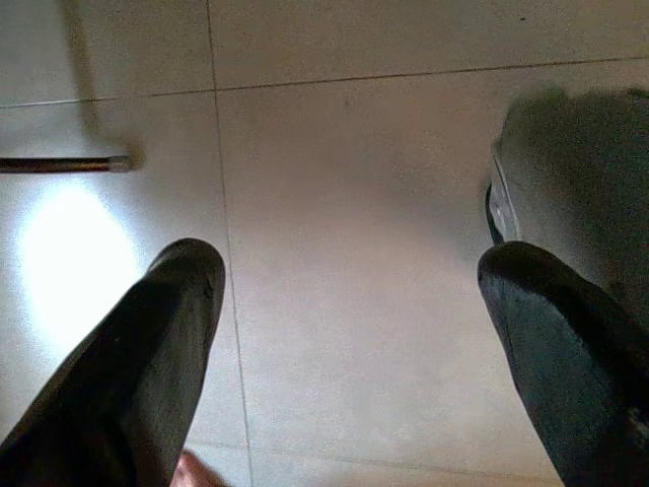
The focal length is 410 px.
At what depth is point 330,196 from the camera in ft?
1.909

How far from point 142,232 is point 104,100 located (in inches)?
8.19

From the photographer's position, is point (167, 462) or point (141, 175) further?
point (141, 175)

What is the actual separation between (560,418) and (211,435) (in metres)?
0.781

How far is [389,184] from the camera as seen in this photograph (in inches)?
22.00

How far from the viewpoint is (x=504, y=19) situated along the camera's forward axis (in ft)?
1.609

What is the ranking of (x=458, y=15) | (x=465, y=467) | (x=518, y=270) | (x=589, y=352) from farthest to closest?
(x=465, y=467) → (x=458, y=15) → (x=518, y=270) → (x=589, y=352)

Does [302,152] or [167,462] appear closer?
[167,462]

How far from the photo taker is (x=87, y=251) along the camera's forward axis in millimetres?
707

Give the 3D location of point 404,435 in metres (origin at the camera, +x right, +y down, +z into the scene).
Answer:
(0.117, 0.302, 0.641)

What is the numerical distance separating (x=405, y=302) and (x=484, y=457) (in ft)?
0.880

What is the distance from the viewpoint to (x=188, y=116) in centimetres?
60.6

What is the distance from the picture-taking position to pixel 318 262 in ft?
1.996

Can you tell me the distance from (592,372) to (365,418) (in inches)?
25.26

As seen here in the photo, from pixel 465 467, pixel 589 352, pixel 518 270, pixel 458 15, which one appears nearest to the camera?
pixel 589 352

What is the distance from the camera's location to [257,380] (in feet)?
2.237

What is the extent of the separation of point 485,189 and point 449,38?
0.625 feet

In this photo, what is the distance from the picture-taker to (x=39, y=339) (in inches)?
31.11

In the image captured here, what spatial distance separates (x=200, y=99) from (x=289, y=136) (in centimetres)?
14.4

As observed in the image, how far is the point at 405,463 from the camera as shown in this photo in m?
0.651

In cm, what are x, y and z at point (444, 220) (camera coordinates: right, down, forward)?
(15.4, -2.7, 55.1)

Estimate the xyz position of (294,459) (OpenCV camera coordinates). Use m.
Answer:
(-0.058, 0.370, 0.701)

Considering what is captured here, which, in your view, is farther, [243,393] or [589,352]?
[243,393]
